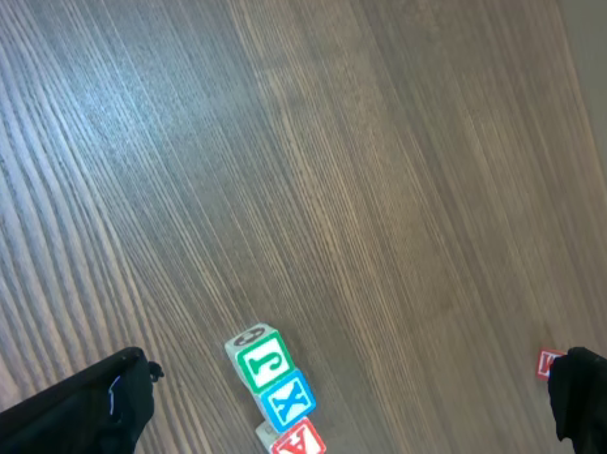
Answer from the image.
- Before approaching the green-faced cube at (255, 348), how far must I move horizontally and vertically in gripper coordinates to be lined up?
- 6.2 cm to the left; 11.0 cm down
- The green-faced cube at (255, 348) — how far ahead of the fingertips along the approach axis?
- ~12.5 cm
